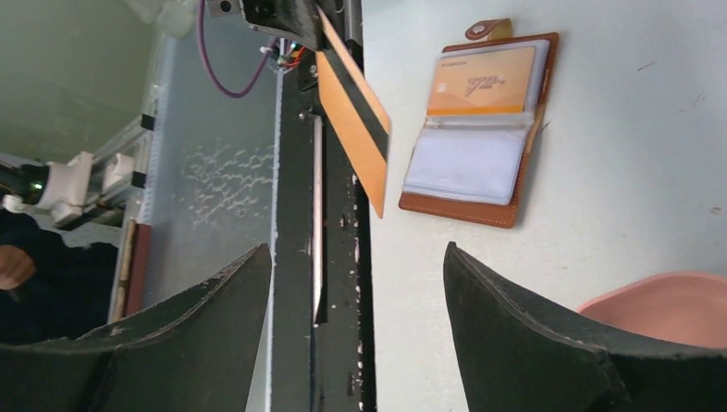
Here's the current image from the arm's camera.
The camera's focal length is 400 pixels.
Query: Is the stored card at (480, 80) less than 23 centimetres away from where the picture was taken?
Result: No
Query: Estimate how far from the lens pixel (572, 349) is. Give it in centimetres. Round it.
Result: 6
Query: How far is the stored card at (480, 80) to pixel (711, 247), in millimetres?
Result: 192
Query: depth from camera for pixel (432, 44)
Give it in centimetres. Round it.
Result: 39
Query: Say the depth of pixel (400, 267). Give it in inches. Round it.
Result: 14
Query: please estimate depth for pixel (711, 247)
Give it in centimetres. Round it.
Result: 22
